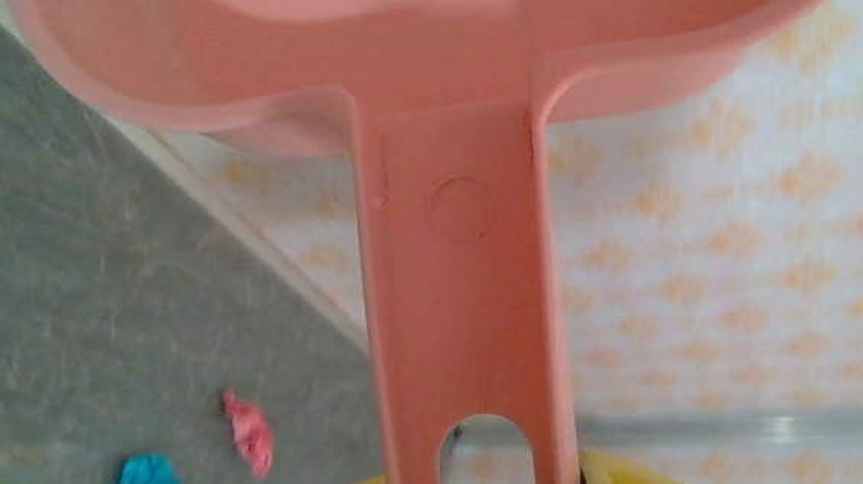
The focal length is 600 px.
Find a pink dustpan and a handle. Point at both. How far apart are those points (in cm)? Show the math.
Pink dustpan: at (416, 37), depth: about 11.7 cm
Handle: at (463, 316), depth: about 8.2 cm
Offset in the image plane: about 5.3 cm
Depth offset = 11.7 - 8.2 = 3.5 cm
Distance = sqrt(offset in the image plane^2 + depth offset^2) = sqrt(5.3^2 + 3.5^2) = 6.4 cm
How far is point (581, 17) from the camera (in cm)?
11.5
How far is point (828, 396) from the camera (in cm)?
80.0
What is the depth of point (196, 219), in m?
0.571
